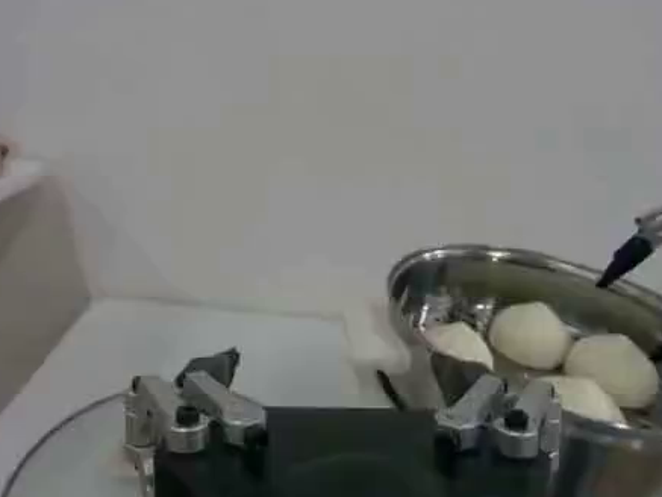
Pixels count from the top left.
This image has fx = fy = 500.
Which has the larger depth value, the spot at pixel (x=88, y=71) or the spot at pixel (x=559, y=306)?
The spot at pixel (x=88, y=71)
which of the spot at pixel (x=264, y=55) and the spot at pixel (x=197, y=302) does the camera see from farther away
The spot at pixel (x=197, y=302)
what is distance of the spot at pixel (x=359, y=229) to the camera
74 cm
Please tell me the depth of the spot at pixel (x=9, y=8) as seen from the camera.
62 cm
